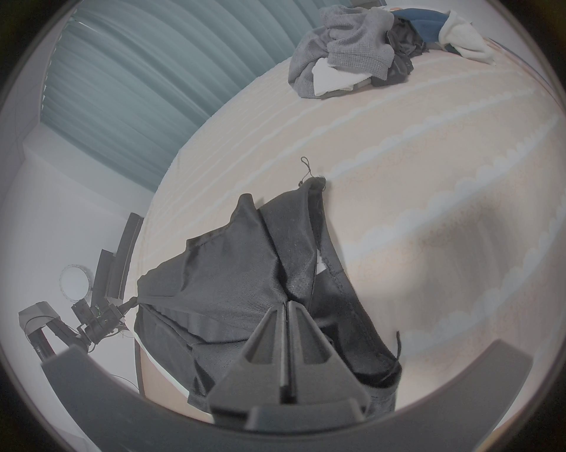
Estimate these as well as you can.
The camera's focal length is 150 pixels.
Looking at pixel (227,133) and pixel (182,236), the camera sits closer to pixel (182,236).
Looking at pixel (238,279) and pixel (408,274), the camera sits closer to pixel (408,274).
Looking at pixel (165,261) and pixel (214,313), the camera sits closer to pixel (214,313).
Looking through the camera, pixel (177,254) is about 27.5 centimeters away.
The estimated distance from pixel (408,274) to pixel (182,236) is 36.8 centimeters.
